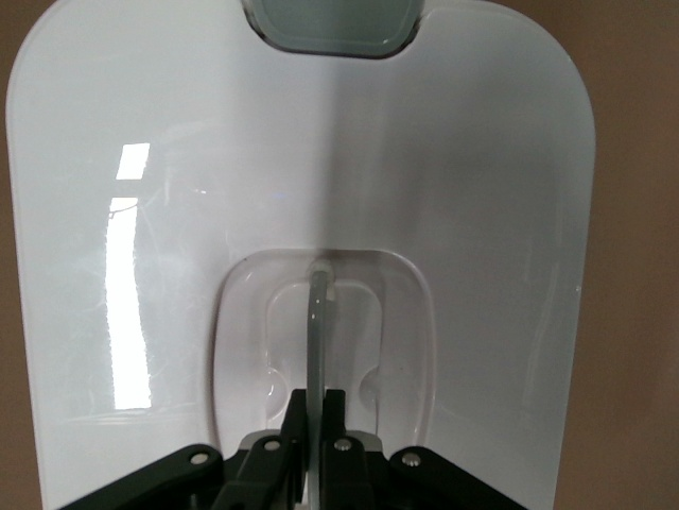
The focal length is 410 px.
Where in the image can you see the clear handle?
(319,320)

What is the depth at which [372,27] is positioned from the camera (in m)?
0.18

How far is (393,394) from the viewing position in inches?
8.78

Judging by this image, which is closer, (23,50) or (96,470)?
(23,50)

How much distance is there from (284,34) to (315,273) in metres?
0.11

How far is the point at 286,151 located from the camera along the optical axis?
19.5 cm

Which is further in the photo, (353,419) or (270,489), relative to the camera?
(353,419)

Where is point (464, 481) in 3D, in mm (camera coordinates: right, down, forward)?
(30, 55, 101)

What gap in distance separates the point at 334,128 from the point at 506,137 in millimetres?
89

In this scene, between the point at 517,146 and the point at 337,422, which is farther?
the point at 517,146

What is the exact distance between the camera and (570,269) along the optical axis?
0.764ft

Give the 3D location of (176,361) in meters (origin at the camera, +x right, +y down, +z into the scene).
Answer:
(-0.083, 0.051, 0.204)

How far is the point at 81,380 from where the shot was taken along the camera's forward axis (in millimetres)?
197

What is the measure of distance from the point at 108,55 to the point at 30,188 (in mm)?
68

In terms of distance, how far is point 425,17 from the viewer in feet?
0.62

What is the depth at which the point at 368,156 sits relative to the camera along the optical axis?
201mm

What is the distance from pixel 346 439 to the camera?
12.1cm
